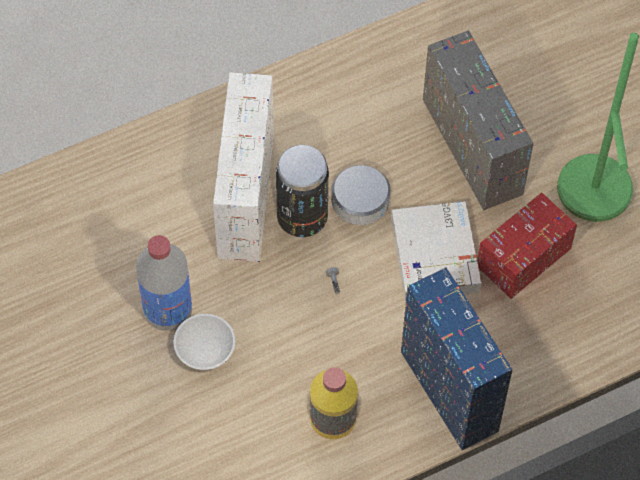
<question>How far away does the point at [140, 455] sit from the point where this was shot, in metres? Return JSON.</question>
<answer>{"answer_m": 2.69}</answer>
<question>How far away does the jar at [302, 191] sit from the point where this was shot, in metres? Return JSON.</question>
<answer>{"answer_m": 2.73}</answer>
<question>How far away does the can at [360, 194] sit from the point where this was shot, in metres? Return JSON.</question>
<answer>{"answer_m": 2.84}</answer>
